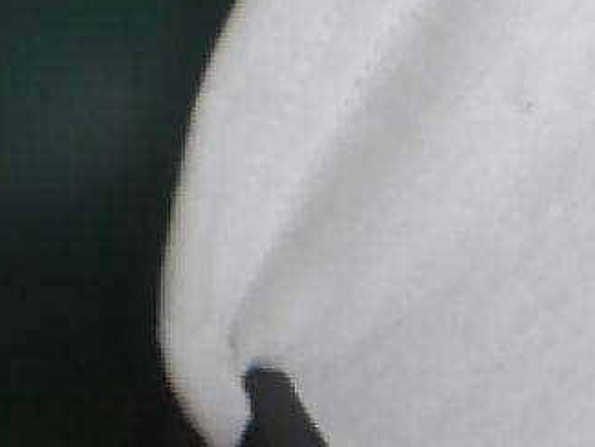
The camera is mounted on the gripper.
(1) Could you check if the T-shirt at (509, 169) is closer to the camera than 26 cm?
Solution: Yes.
(2) What's the length of the vector from pixel (52, 209) to the T-shirt at (509, 169) in centimeters?
Solution: Around 6.1 cm.
(3) What is the distance between the camera and pixel (308, 262) in centimeters?
Solution: Around 12.0 cm.
(4) Looking at this photo, what's the depth of pixel (52, 209) in centimeters?
Solution: Around 10.8 cm.
(5) depth of pixel (178, 2)
Report lengths in centimeters.
Solution: Around 10.2 cm.
(6) Estimate depth: pixel (32, 341). Report lengths in centimeters.
Solution: Around 11.3 cm.
(7) Let me know the depth of pixel (313, 359). Report lengths in centimeters.
Solution: Around 12.4 cm.
